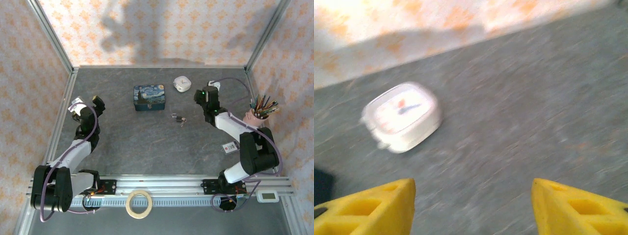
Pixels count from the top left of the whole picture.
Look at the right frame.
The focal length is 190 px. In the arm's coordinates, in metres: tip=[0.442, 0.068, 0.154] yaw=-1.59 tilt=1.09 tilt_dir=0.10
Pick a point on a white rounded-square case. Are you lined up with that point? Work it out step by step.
White rounded-square case: at (402, 116)
Going straight down, the gripper lands at: (500, 222)
Error right in the image ~ -0.118 m
Error up in the image ~ 0.123 m
Image right, in the arm's axes = (cos(yaw), sin(yaw)) = (cos(-1.59), sin(-1.59)) = (-0.019, -1.000)
Image up, in the arm's axes = (-sin(yaw), cos(yaw)) = (1.000, -0.019)
Move = error right * image right + error up * image up = -0.118 * (-0.019, -1.000) + 0.123 * (1.000, -0.019) = (0.125, 0.116) m
New position = tip + move = (0.442, 0.068) + (0.125, 0.116) = (0.567, 0.184) m
Length of the move = sqrt(0.125**2 + 0.116**2) = 0.171 m
Lined up (within 0.02 m)? 0.171 >= 0.02, so no
